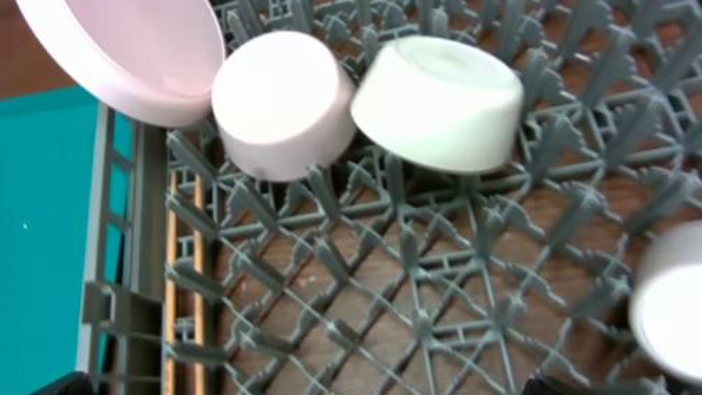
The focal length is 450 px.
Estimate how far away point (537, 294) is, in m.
0.327
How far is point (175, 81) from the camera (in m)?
0.348
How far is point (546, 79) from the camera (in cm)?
35.5
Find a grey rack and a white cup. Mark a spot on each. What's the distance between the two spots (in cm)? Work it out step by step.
Grey rack: pixel (632, 165), depth ≈ 33.5 cm
White cup: pixel (438, 103), depth ≈ 27.8 cm
Offset across the image ≈ 16.6 cm
Depth offset = 33.5 - 27.8 = 5.7 cm
Straight-line distance = √(offset across the image² + depth offset²) = √(16.6² + 5.7²) = 17.6 cm
